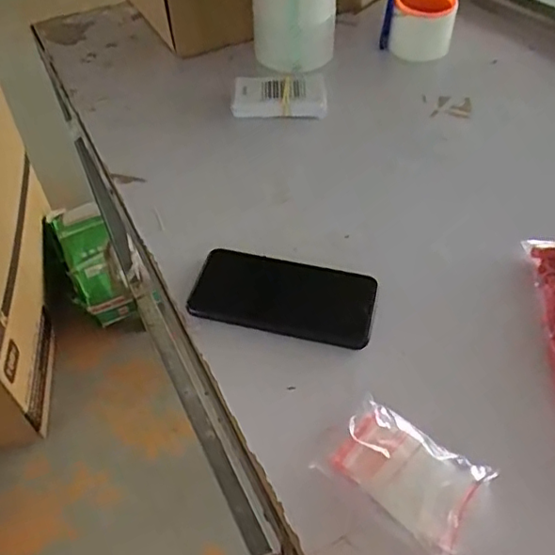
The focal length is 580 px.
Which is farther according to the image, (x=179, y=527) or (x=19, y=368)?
(x=179, y=527)

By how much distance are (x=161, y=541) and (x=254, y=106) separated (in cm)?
98.9

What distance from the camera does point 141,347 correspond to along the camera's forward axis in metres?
1.43

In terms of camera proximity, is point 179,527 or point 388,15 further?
point 179,527

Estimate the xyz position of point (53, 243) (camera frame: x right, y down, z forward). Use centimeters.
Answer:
(-62.3, -9.5, 160.0)

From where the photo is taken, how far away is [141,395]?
1367 millimetres

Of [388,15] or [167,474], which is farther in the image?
[167,474]

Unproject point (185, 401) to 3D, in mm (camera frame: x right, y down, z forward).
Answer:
(-188, 254, 1183)

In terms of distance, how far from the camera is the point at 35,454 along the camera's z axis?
1292 millimetres

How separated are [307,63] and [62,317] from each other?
943 mm

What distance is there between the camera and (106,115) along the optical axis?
721mm

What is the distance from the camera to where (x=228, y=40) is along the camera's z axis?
31.79 inches

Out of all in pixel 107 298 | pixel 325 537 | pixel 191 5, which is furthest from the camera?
pixel 107 298

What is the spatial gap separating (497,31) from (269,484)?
698 millimetres

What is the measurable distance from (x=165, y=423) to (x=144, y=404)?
72 mm

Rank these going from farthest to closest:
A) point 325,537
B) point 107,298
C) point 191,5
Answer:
point 107,298 → point 191,5 → point 325,537

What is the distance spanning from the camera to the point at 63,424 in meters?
1.32

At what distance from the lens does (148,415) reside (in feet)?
4.40

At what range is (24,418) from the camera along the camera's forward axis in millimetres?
1174

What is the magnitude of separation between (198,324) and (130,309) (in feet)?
3.20

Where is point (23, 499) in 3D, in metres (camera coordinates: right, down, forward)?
(-0.563, 0.491, 1.276)

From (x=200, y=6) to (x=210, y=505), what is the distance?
1.02 m

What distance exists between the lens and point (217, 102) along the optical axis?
0.74 meters
